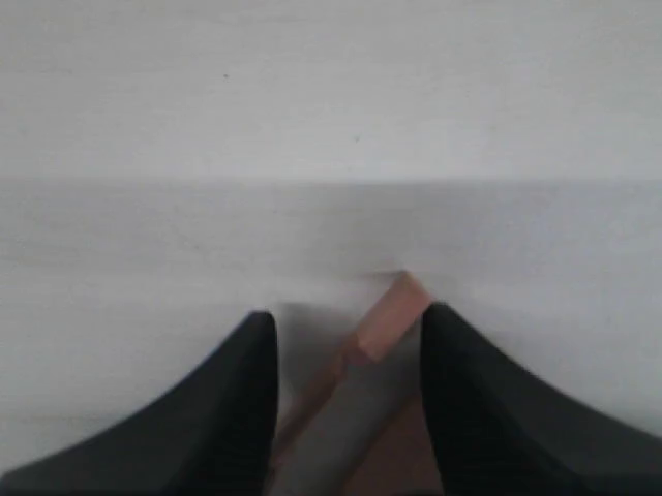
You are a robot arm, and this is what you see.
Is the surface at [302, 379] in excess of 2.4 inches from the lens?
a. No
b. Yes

b

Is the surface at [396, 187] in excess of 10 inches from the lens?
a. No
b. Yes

a

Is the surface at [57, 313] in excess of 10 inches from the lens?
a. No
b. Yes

a

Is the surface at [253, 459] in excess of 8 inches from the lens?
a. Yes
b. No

b

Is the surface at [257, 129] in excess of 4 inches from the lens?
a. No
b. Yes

b

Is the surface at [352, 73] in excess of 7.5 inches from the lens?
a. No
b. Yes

a

